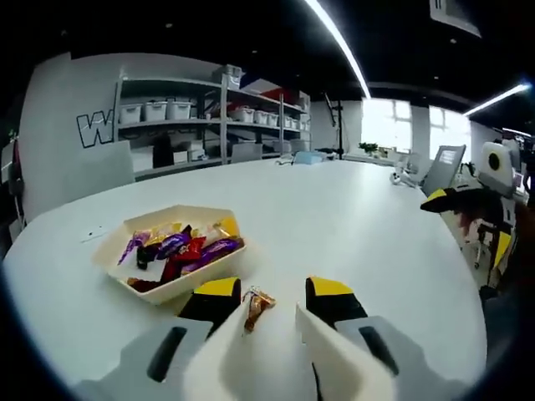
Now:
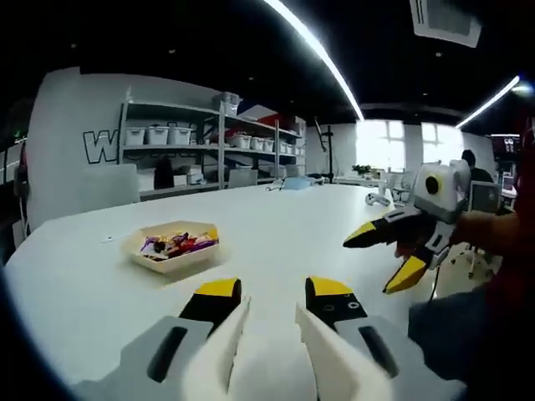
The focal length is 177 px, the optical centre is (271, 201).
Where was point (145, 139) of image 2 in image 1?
[142, 116]
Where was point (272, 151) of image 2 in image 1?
[277, 126]
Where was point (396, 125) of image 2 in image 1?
[403, 106]
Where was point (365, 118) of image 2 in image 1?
[372, 96]
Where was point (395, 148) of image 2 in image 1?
[402, 128]
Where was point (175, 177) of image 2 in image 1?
[174, 154]
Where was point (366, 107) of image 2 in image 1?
[374, 85]
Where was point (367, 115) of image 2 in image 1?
[374, 94]
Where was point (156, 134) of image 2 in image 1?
[154, 110]
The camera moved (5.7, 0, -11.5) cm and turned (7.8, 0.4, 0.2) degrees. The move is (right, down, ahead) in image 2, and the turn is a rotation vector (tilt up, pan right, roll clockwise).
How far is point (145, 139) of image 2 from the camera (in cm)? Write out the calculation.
Match in image 1: (142, 116)
Lens distortion: too large to triangulate
Estimated depth ~ 166.9 cm
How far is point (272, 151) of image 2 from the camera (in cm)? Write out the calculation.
Match in image 1: (277, 126)
Lens distortion: small
Corrected for the turn = (277, 126) rotated by (-7.8, -0.4, -0.2) degrees = (275, 153)
Disparity in x = 275 - 272 = 3 px, too small to triangulate
Estimated depth ~ 344.0 cm
